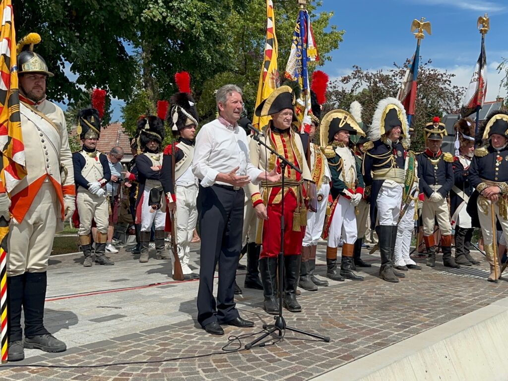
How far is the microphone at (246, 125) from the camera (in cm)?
509.0
